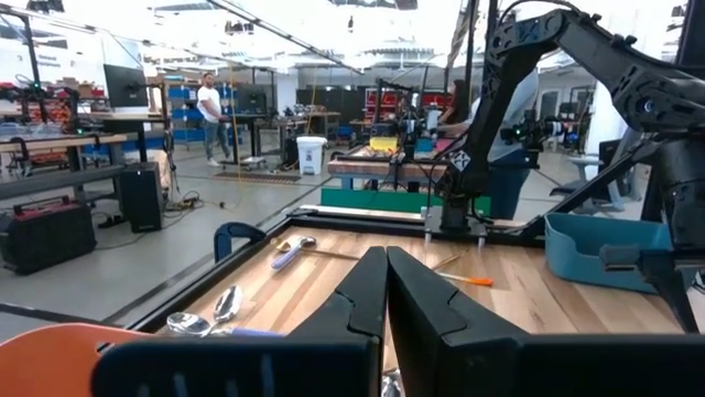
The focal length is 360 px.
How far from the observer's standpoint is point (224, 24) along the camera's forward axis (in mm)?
5091

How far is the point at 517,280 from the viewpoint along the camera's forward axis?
1.889ft

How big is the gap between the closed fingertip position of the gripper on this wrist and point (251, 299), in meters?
0.441

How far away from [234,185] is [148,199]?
174.8 cm

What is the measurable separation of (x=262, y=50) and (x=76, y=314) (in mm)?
4340

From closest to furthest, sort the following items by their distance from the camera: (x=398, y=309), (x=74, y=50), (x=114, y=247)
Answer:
(x=398, y=309) < (x=114, y=247) < (x=74, y=50)

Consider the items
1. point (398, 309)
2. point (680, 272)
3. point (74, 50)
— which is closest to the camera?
point (398, 309)

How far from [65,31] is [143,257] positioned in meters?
3.344

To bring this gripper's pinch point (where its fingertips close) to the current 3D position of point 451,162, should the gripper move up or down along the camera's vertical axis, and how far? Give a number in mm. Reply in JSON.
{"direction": "up", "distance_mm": 97}

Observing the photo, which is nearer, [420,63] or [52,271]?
[52,271]

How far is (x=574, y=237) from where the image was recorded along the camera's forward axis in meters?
0.653

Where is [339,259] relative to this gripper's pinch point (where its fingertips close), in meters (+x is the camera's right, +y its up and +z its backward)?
(-0.037, -0.085, -0.534)

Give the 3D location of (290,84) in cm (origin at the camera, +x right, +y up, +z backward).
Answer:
(-99.5, 180.1, -548.3)

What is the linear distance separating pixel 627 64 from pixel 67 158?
4.352 metres

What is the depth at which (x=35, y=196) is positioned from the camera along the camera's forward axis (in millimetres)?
3080

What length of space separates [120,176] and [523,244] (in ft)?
11.658

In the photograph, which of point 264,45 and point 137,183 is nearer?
point 137,183

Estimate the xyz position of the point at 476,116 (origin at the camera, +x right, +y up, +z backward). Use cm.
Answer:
(22.5, 15.8, -66.1)

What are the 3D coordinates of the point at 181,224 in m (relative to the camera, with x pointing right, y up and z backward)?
(-1.727, -0.227, -3.533)

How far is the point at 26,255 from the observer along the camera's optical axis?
241.8cm

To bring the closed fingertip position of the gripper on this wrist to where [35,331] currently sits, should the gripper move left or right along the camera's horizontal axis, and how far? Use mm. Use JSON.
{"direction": "left", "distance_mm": 270}

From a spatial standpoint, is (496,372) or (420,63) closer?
(496,372)

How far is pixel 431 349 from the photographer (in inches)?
2.55

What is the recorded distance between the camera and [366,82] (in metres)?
5.382

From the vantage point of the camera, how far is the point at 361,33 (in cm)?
506.0

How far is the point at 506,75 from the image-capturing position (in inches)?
23.22

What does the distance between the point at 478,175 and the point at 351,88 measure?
502.1cm
